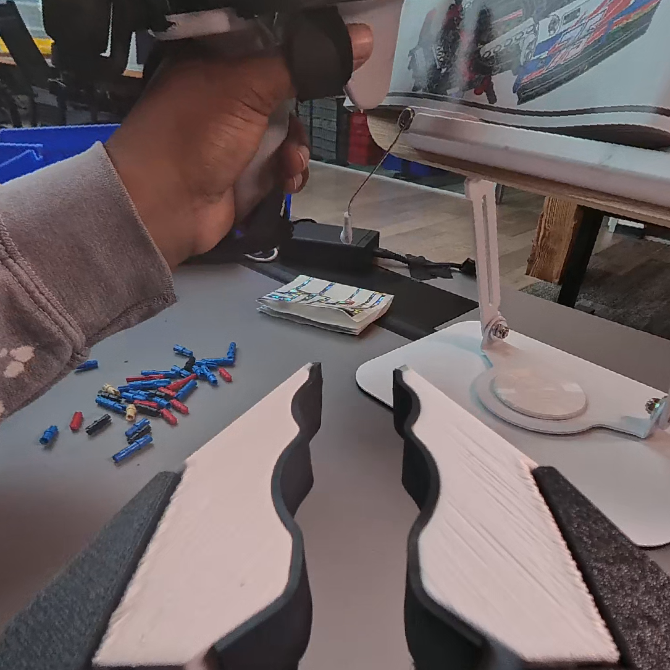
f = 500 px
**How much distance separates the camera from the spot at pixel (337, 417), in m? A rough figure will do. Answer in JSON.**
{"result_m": 0.32}

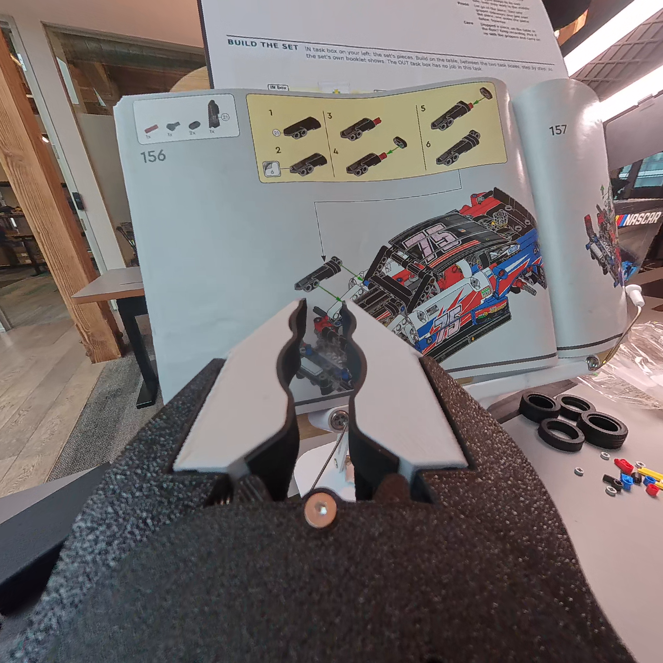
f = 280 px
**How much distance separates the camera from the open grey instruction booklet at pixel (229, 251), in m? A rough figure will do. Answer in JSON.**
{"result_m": 0.16}

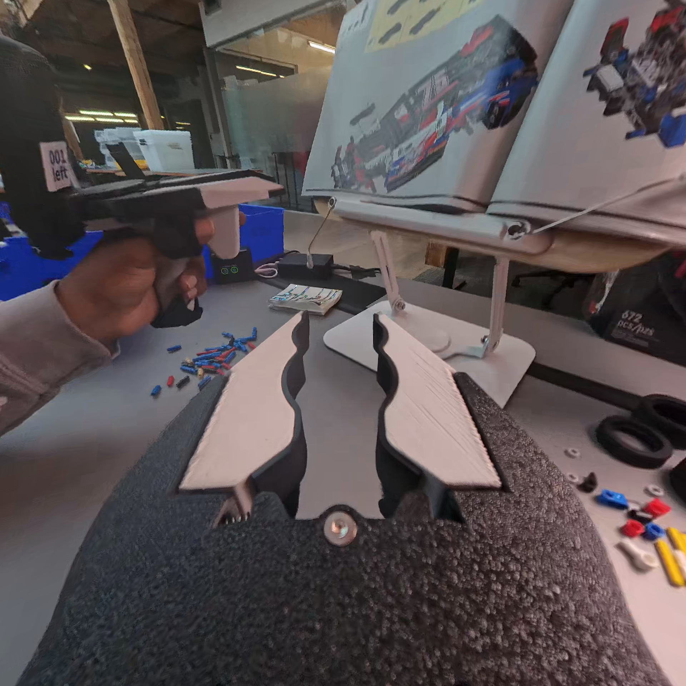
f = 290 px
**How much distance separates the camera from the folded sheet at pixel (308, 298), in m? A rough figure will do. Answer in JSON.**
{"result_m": 0.48}

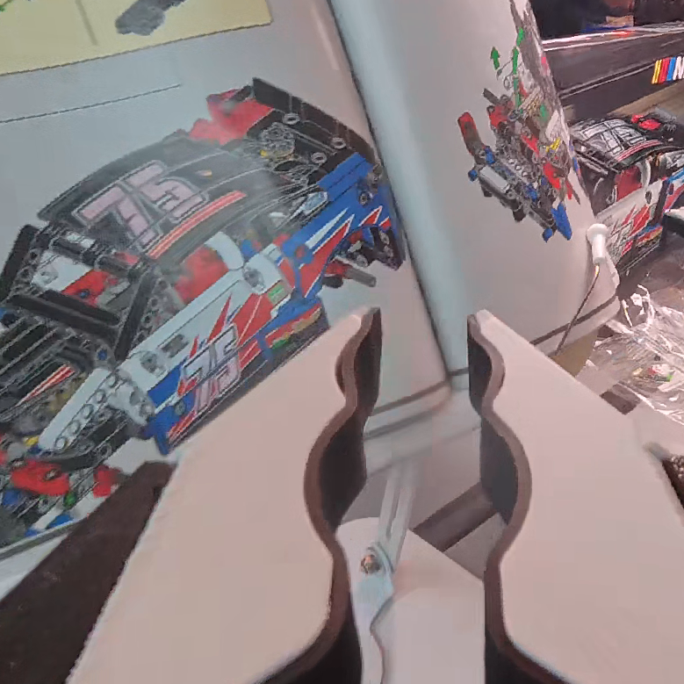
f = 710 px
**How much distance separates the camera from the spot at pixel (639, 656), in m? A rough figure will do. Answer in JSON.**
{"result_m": 0.06}

